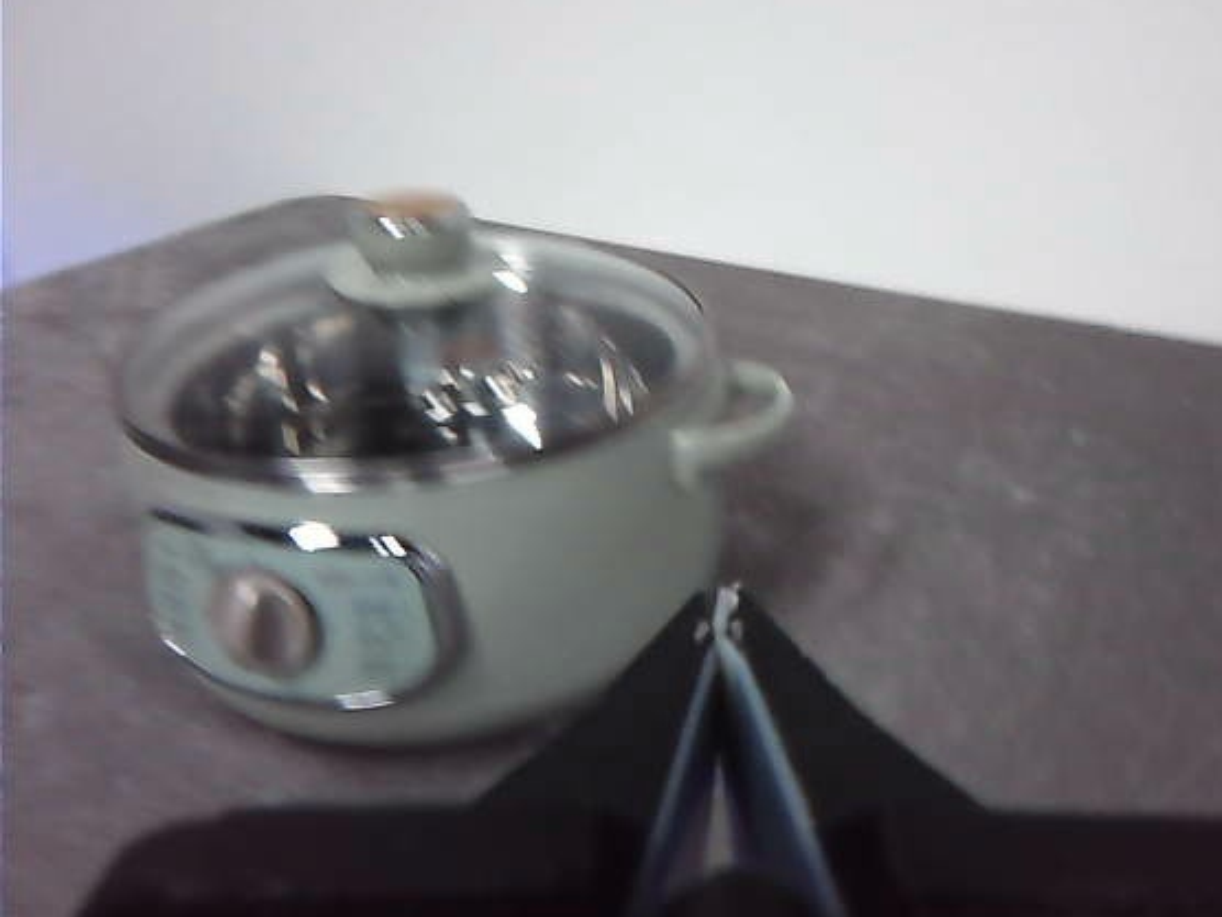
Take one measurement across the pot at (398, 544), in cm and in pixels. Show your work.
Physical span ≈ 25.1 cm
Opposite edges: (298, 733), (529, 232)
Apparent span = √((529 − 298)² + (733 − 232)²) = 552 px
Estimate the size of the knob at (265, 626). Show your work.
Physical span ≈ 4.0 cm
Opposite edges: (220, 581), (306, 667)
Apparent span = √((306 − 220)² + (667 − 581)²) = 122 px
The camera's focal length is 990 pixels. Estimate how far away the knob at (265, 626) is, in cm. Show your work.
Depth = focal length × physical span / apparent span = 990 × 4.0 / 122 = 32.5 cm
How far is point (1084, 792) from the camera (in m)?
0.382
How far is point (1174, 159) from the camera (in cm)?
71.8
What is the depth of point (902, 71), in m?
0.777
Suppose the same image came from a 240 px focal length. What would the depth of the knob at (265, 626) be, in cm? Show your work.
Depth = focal length × physical span / apparent span = 240 × 4.0 / 122 = 7.9 cm
